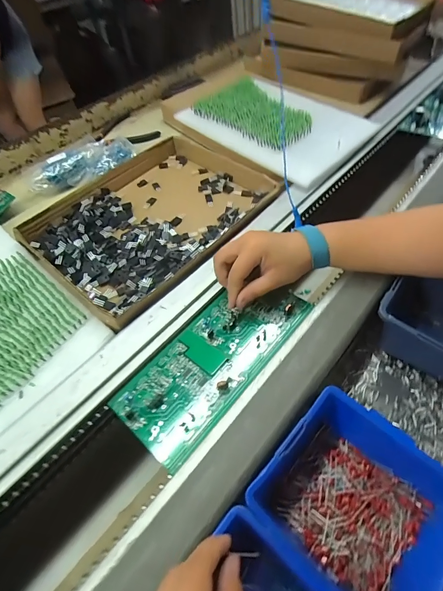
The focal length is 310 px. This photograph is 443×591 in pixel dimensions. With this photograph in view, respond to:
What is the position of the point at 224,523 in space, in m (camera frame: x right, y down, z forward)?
(0.002, 0.160, 0.219)

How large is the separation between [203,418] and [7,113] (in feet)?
7.292

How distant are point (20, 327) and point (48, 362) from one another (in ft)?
0.202

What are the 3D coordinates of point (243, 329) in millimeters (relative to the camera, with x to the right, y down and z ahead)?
(24, 38, 342)

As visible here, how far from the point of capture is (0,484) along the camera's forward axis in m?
0.261

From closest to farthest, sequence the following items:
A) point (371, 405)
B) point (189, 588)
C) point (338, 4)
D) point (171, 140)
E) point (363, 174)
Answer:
point (189, 588) < point (371, 405) < point (171, 140) < point (363, 174) < point (338, 4)

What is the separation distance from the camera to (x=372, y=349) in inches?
14.15

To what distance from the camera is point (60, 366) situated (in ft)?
1.074

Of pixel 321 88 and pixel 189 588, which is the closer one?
pixel 189 588

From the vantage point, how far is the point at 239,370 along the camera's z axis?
0.313 meters

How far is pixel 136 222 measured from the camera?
0.464m

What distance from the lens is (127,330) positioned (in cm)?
34.2

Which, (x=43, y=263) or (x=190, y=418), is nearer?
(x=190, y=418)

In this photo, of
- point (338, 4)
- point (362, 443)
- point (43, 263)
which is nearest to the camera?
point (362, 443)

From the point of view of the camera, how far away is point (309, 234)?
343mm

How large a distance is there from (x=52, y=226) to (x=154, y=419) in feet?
1.093

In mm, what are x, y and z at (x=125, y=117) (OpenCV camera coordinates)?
(-207, -385, 676)

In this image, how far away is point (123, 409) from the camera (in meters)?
0.299

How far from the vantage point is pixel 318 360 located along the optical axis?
300 millimetres

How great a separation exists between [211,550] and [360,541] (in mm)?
130

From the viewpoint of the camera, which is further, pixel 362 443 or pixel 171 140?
pixel 171 140

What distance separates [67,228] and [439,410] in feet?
1.635

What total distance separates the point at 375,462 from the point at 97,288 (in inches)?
13.96
